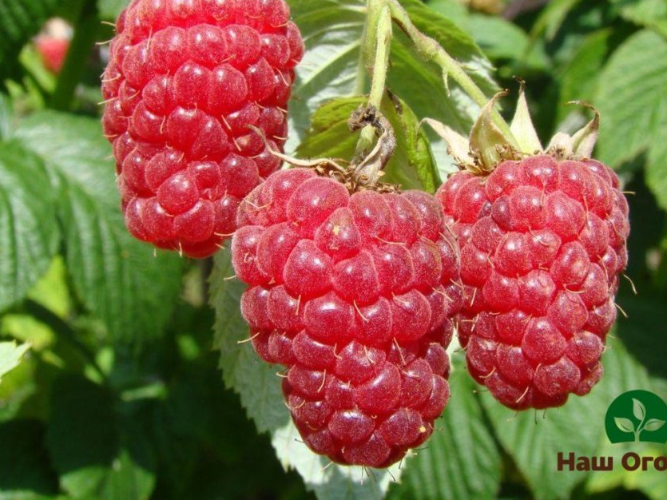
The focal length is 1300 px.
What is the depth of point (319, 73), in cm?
15.1
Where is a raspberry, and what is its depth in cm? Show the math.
Position in the image: (350, 310)
Endpoints: (308, 170), (397, 460)
Size in the image = sqrt((397 - 308)**2 + (460 - 170)**2) = 303 px
Physical size ~ 2.9 cm
Depth = focal length * physical size / size in the image = 1300 * 2.9 / 303 = 12.4 cm
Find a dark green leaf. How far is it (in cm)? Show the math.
Position in the image: (102, 229)
Endpoints: (46, 112), (149, 337)
Size in the image = sqrt((149 - 46)**2 + (337 - 112)**2) = 247 px
Physical size ~ 3.2 cm
Depth = focal length * physical size / size in the image = 1300 * 3.2 / 247 = 16.8 cm
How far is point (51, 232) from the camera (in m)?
0.165
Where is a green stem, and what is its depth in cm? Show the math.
Position in the image: (377, 63)
Endpoints: (363, 152), (385, 4)
Size in the image = sqrt((385 - 363)**2 + (152 - 4)**2) = 150 px
Physical size ~ 1.5 cm
Depth = focal length * physical size / size in the image = 1300 * 1.5 / 150 = 13.0 cm
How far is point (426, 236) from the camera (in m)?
0.124
